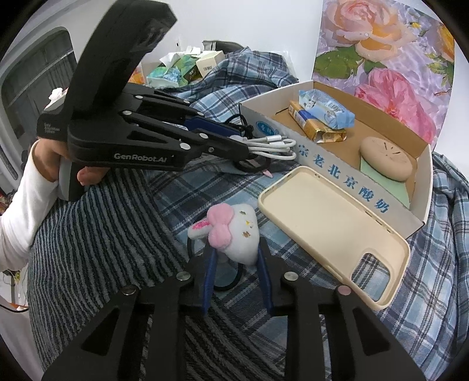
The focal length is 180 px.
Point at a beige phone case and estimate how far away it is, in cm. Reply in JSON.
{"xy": [323, 219], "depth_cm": 13.9}
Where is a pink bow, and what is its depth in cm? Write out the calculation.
Position in the image: (220, 214)
Edge pixels: (220, 203), (220, 249)
Apparent size = 249 - 203 = 46 px
Actual size ≈ 2.9 cm
Depth = focal length · actual size / apparent size = 180 · 2.9 / 46 = 11.3 cm
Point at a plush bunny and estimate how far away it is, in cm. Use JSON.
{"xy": [230, 228], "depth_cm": 10.6}
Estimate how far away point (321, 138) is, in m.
0.199
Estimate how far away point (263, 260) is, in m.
0.090
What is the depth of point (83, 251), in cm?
11.5
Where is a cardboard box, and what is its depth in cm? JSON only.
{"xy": [210, 60], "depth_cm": 35.4}
